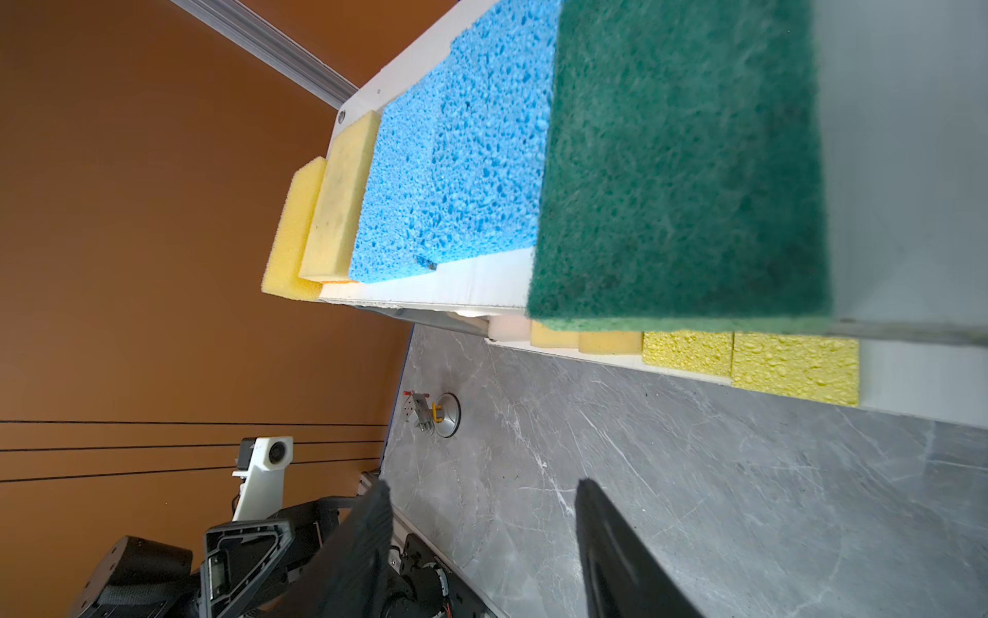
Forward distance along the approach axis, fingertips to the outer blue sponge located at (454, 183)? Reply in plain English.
Depth-wise, along the approach, the outer blue sponge located at (454, 183) lies in front of the fingers by 10.5 cm.
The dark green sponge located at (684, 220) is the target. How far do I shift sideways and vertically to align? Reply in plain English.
For the TCP to aim directly at the dark green sponge located at (684, 220), the required in-plane correction is 5.0 cm to the right and 6.6 cm up.
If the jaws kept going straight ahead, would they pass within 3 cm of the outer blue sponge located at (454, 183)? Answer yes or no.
no
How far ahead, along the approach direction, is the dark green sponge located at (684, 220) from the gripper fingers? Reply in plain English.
Projected onto the approach axis, the distance from the fingertips to the dark green sponge located at (684, 220) comes to 2.0 cm.
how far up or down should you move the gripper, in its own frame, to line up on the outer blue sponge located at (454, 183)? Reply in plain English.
The up/down offset of the outer blue sponge located at (454, 183) from the tool axis, in gripper coordinates, is 6.0 cm up.
